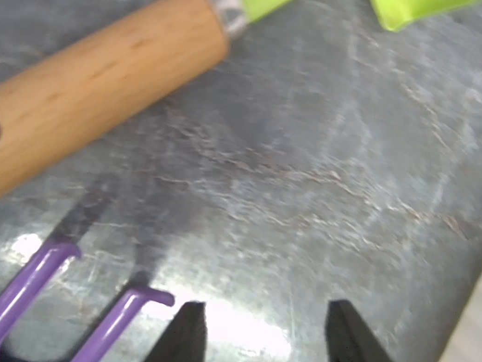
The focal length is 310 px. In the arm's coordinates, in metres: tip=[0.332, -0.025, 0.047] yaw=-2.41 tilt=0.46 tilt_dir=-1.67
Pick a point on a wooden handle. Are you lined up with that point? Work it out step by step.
Wooden handle: pixel (8, 134)
Spot straight below the gripper: (231, 258)
Offset right in the image ≈ -0.061 m
Offset up in the image ≈ 0.055 m
Image right, in the arm's axes = (cos(yaw), sin(yaw)) = (cos(-2.41), sin(-2.41)) = (-0.744, -0.668)
Image up, in the arm's axes = (-sin(yaw), cos(yaw)) = (0.668, -0.744)
Move = offset right × image right + offset up × image up = -0.061 × (-0.744, -0.668) + 0.055 × (0.668, -0.744) = (0.082, 0.000) m
Goal = tip + move = (0.332, -0.025) + (0.082, 0.000) = (0.414, -0.025) m
Length of the move = √(0.082² + 0.000²) = 0.082 m
Lined up (within 0.02 m)? 0.082 ≥ 0.02, so no
